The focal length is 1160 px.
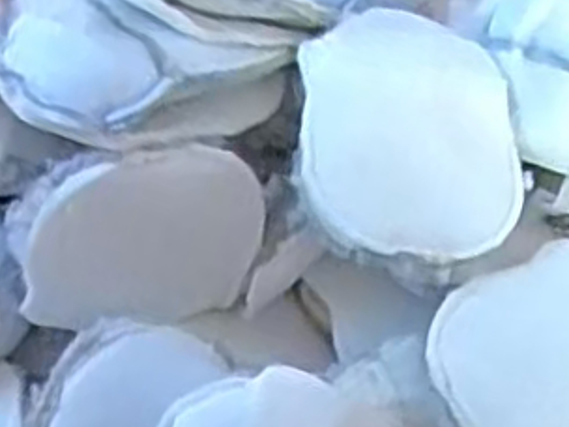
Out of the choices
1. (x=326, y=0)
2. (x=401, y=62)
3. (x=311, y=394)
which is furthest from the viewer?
(x=326, y=0)

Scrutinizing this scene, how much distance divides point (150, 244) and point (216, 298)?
0.219 feet

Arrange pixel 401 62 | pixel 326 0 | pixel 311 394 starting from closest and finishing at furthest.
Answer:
pixel 311 394
pixel 401 62
pixel 326 0

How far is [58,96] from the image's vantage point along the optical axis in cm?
67.6

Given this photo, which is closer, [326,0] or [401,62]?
[401,62]

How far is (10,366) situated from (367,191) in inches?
10.86

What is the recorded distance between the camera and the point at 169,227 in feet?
2.355

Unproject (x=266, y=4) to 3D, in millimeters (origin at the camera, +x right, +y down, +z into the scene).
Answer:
(-10, -128, 725)

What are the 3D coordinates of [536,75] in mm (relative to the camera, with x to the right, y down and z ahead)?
(161, -88, 736)

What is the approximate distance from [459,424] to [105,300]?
0.233 meters

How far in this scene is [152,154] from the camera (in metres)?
0.685

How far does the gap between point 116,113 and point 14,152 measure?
4.65 inches

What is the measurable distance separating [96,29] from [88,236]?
12.0 cm

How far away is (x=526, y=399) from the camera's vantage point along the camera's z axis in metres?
0.676

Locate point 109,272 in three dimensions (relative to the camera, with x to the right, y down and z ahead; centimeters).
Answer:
(-10.7, 3.6, 72.6)

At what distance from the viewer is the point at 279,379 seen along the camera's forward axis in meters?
0.652

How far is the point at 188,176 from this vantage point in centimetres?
70.0

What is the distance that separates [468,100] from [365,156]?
3.11 inches

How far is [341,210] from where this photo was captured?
2.271 feet

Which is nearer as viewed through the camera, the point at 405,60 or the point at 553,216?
the point at 405,60

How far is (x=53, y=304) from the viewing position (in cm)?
72.9

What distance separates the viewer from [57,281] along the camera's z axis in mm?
717

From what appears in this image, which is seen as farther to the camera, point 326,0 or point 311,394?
point 326,0
